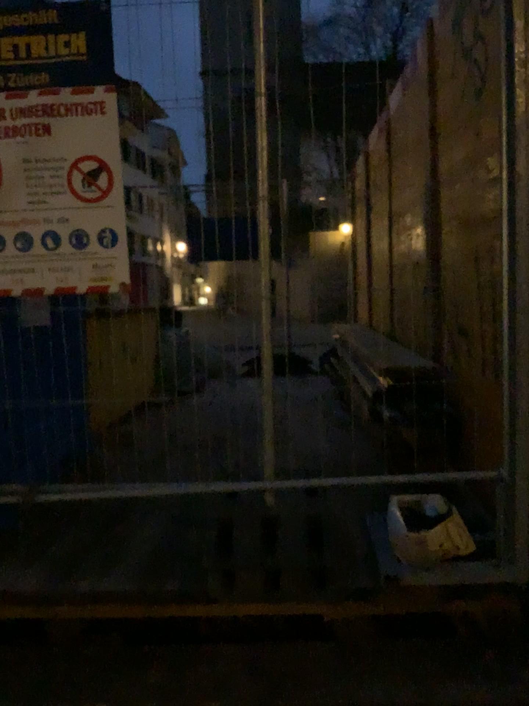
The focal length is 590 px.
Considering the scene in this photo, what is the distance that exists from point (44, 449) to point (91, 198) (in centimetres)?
108

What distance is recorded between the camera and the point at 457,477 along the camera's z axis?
1827 mm

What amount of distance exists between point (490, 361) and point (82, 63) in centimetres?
152

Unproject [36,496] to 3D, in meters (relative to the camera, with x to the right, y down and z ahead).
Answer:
(-0.72, 0.48, 1.88)

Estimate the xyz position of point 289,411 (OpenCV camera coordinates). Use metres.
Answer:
(0.18, 0.46, 4.16)

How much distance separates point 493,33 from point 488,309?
2.89ft

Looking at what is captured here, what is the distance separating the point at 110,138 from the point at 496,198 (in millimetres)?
1244

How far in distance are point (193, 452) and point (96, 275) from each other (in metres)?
1.72

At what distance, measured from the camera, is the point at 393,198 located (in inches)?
163

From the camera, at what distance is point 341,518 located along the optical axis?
7.59 feet

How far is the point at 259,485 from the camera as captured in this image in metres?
1.90

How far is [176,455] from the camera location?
11.0ft

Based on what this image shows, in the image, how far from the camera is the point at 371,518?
2.14 metres

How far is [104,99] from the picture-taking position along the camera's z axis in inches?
70.1

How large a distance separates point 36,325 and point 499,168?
1683 mm

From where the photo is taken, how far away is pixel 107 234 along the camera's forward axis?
1.83 metres

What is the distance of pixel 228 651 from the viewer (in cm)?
192

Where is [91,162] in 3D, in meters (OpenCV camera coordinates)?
(-0.53, -0.56, 1.80)
